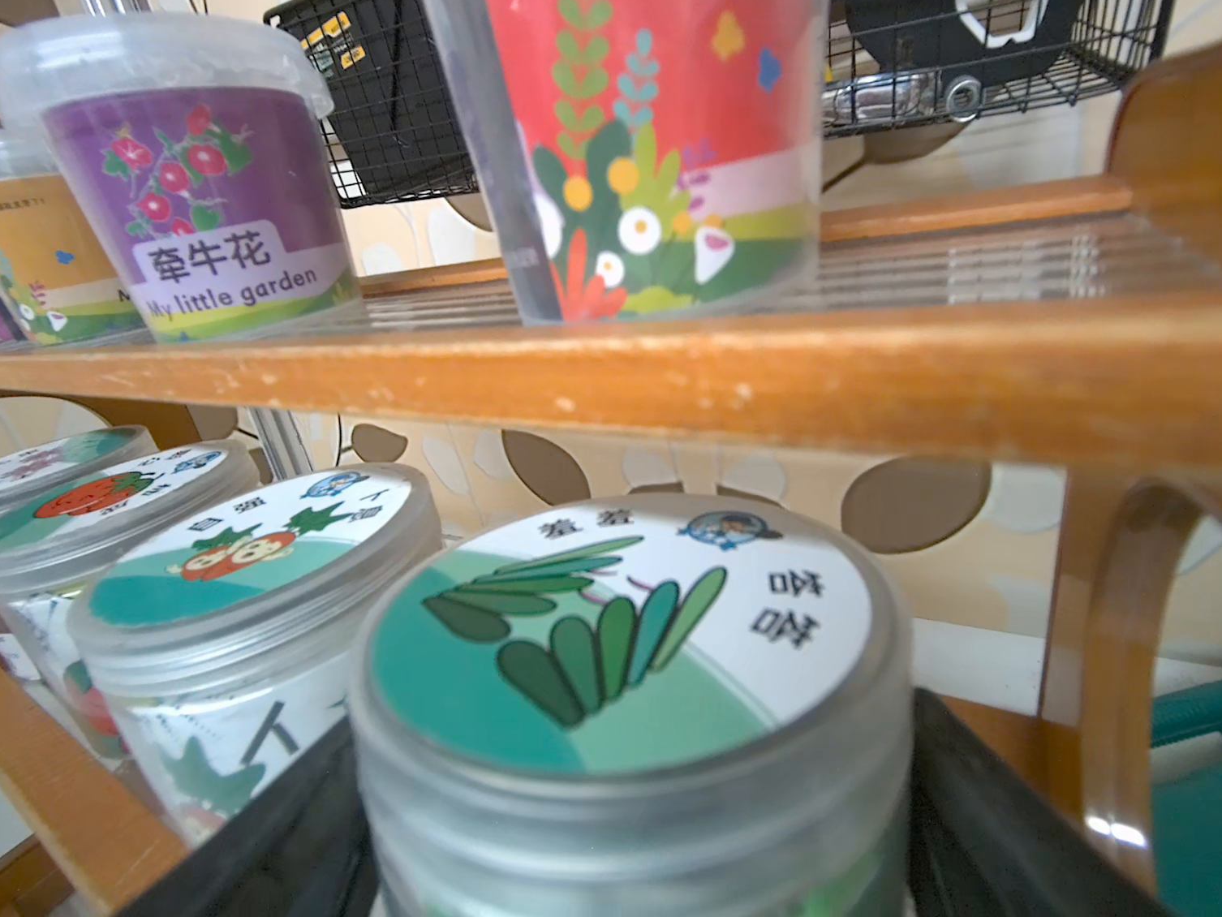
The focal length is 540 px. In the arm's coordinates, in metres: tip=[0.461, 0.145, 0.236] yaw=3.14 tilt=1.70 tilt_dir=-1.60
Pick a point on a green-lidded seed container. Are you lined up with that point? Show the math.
Green-lidded seed container: at (618, 626)
Going straight down, the gripper lands at: (637, 730)
Gap right in the image ≈ 0.003 m
Gap up in the image ≈ -0.014 m (measured in the arm's xy plane; from this camera angle, the point appears above the landing spot)
Image right, in the arm's axes = (cos(yaw), sin(yaw)) = (cos(3.14), sin(3.14)) = (-1.000, 0.002)
Image up, in the arm's axes = (-sin(yaw), cos(yaw)) = (-0.002, -1.000)
Move = gap right · image right + gap up · image up = 0.003 · (-1.000, 0.002) + (-0.014) · (-0.002, -1.000) = (-0.003, 0.014) m
New position = tip + move = (0.461, 0.145) + (-0.003, 0.014) = (0.458, 0.159) m
Length of the move = √((-0.003)² + 0.014²) = 0.014 m
Lined up (within 0.02 m)? 0.014 < 0.02, so yes
